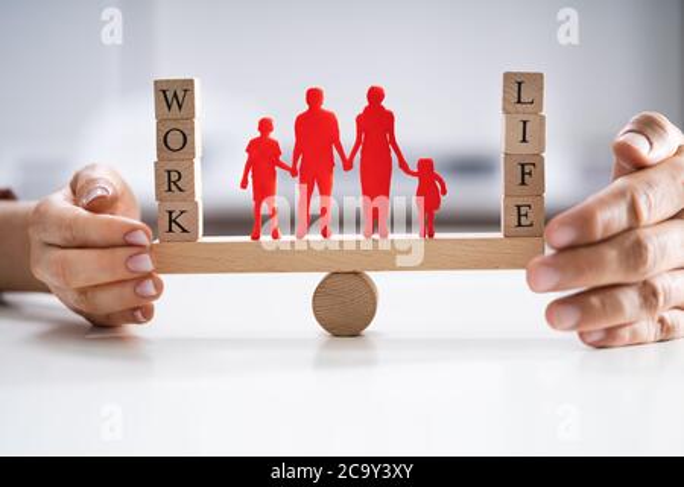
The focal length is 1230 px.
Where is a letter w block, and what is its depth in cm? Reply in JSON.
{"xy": [177, 99], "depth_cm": 67.7}
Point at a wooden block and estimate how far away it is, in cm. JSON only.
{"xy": [347, 257], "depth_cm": 66.5}
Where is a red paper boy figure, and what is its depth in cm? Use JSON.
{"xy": [263, 175], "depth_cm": 67.4}
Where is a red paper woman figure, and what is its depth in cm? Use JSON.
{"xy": [376, 160], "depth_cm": 67.5}
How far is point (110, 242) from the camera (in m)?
0.66
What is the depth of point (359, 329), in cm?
67.1
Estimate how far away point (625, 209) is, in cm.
61.2
